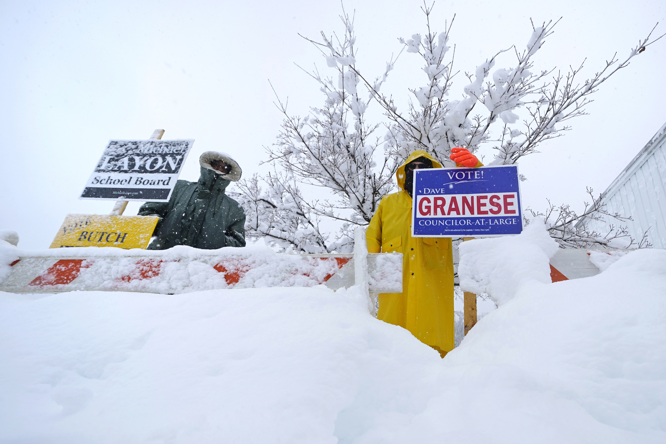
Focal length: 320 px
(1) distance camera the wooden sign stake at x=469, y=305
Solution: 1.93 m.
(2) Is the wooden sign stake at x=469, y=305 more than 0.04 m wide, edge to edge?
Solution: Yes.
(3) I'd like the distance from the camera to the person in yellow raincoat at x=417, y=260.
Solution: 1.73 m.
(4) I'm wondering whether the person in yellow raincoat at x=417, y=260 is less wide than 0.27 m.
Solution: No.
